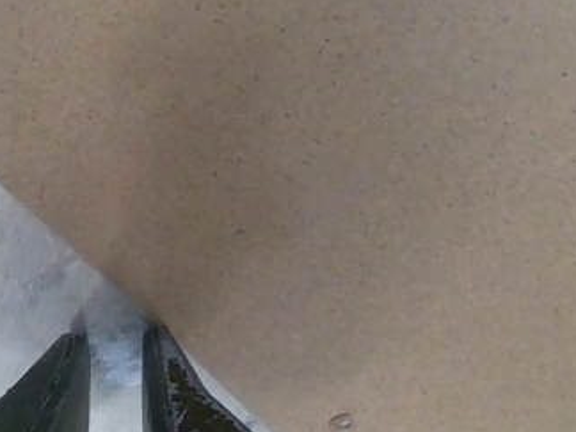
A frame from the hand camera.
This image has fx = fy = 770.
Q1. Guess how far pixel (47, 249) is from the lens.
A: 5.2 inches
B: 3.4 inches
A1. A: 5.2 inches

Q2. Tell me the distance between the camera and pixel (121, 315).
A: 5.6 inches
B: 9.1 inches
C: 24.2 inches
D: 14.9 inches
A2. A: 5.6 inches

Q3. Compare pixel (320, 406) with pixel (205, 111): which one is closer to the camera?
A: pixel (320, 406)
B: pixel (205, 111)
A3. B: pixel (205, 111)

Q4. Calculate the distance from pixel (320, 406) to pixel (324, 32).
A: 6.8 inches
B: 4.6 inches
C: 2.1 inches
D: 3.1 inches
A4. D: 3.1 inches

Q5. From the camera, how far is pixel (324, 32)?
A: 4.7 inches
B: 2.4 inches
A5. A: 4.7 inches

